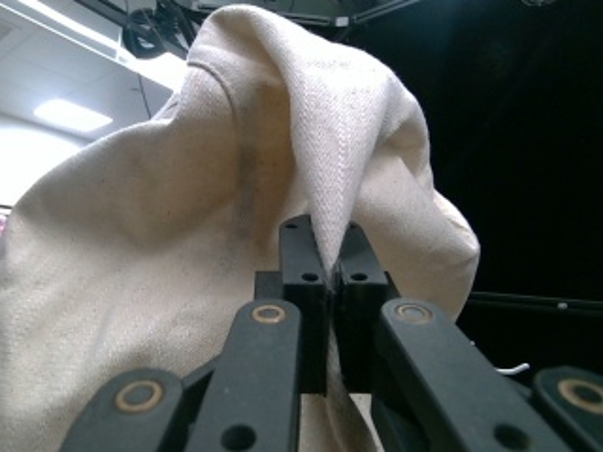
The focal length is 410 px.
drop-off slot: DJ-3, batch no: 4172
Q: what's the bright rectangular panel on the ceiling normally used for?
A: lighting up the room
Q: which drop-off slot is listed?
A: DJ-3
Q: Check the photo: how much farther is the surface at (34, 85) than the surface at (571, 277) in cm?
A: 247.8 centimeters
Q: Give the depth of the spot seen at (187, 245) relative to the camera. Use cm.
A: 15.5 centimeters
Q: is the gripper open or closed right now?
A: closed, pinching something
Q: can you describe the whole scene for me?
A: a black gripper is holding up a piece of cream woven fabric by a fold, and the cloth drapes across much of the view. behind it there's a dark black backdrop on the right and a bright ceiling with lights on the left. some dark bars and equipment show along the top.
